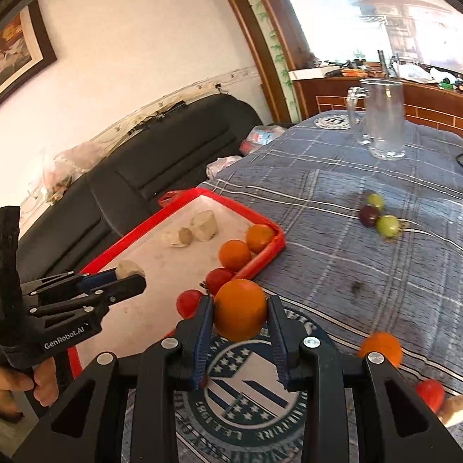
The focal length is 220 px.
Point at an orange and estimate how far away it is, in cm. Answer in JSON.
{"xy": [241, 312], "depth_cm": 10.9}
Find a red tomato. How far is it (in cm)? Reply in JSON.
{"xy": [188, 301], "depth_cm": 20.7}
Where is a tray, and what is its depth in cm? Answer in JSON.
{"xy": [136, 322], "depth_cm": 23.4}
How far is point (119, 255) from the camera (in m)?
0.32
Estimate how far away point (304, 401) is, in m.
0.14
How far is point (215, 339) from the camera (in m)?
0.20
